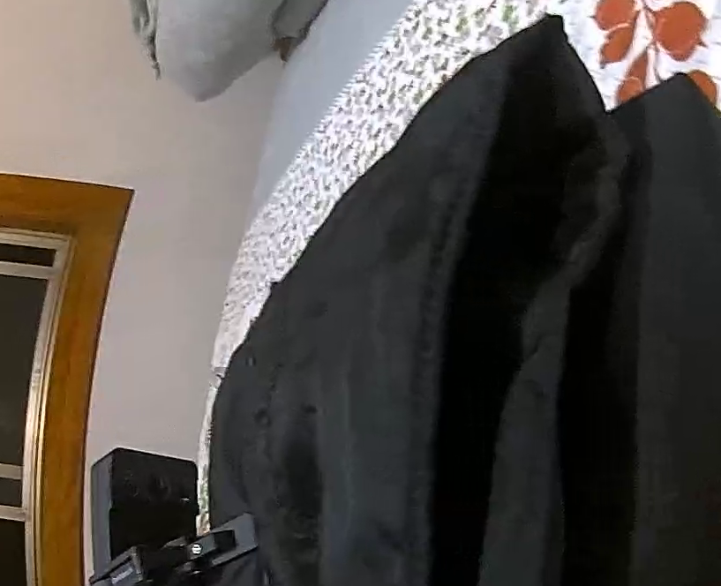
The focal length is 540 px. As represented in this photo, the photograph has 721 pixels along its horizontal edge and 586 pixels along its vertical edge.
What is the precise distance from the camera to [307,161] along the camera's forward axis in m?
0.530

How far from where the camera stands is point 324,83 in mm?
558

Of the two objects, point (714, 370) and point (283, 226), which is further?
point (283, 226)

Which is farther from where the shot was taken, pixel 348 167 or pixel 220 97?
pixel 220 97

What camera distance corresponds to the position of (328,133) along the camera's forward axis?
18.62 inches

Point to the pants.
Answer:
(520, 370)

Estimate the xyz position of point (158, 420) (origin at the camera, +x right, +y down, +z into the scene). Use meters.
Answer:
(-0.610, 0.340, 1.503)

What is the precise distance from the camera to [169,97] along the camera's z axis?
1.723 meters

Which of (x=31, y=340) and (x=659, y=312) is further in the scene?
(x=31, y=340)

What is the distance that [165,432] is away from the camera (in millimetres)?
1506

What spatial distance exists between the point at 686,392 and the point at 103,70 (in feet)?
6.676

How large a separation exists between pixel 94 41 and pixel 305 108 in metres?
1.549

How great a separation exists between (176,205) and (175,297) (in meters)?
0.302

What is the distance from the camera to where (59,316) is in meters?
1.494

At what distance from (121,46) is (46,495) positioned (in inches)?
58.12

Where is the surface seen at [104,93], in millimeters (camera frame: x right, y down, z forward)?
(-901, -728, 1646)

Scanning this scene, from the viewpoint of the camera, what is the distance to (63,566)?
1.304 m

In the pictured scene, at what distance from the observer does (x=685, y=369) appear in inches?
2.97
